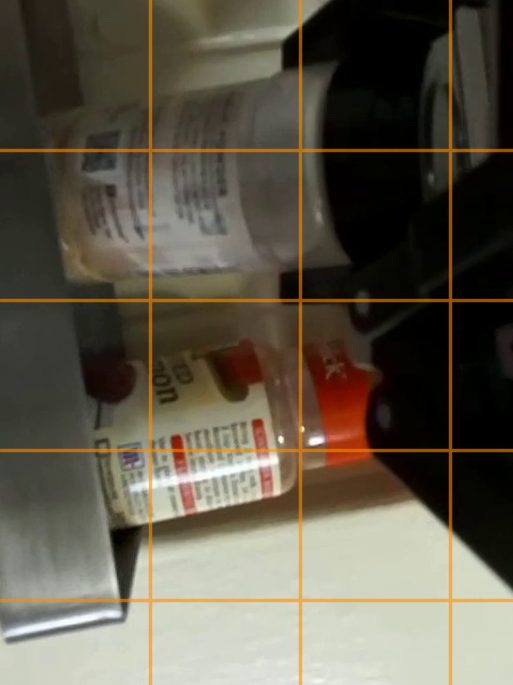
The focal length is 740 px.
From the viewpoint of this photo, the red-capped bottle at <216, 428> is 18.7 centimeters away.
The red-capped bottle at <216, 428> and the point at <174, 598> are 6.4 centimeters apart.
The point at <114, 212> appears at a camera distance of 15.7 centimeters.
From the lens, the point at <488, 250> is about 8.7 centimeters away.
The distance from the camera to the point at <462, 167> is 14.6 centimeters.
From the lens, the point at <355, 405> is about 19.4 centimeters away.
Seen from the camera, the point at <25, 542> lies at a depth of 14.9 centimeters.
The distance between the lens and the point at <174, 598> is 22.0 centimeters.
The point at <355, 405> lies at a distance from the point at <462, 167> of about 7.2 centimeters.
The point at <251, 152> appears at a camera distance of 14.4 centimeters.
